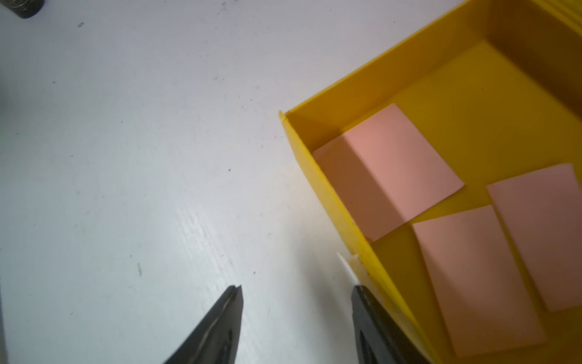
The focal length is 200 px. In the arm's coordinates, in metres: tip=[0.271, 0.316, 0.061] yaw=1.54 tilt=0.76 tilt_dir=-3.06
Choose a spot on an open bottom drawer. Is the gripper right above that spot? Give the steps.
Open bottom drawer: at (466, 100)
Where the gripper would land: (300, 280)
Gap right in the picture: about 0.131 m
Gap up in the picture: about 0.125 m
Picture right, in the arm's axes = (cos(yaw), sin(yaw)) = (cos(1.54), sin(1.54)) = (0.031, 1.000)
Picture up, in the arm's axes = (-sin(yaw), cos(yaw)) = (-1.000, 0.031)
Move = gap right * picture right + gap up * picture up = 0.131 * (0.031, 1.000) + 0.125 * (-1.000, 0.031) = (-0.121, 0.135) m
New position = tip + move = (0.271, 0.316) + (-0.121, 0.135) = (0.150, 0.451) m
Length of the move = sqrt((-0.121)^2 + 0.135^2) = 0.181 m
Lined up (within 0.02 m)? 0.181 >= 0.02, so no
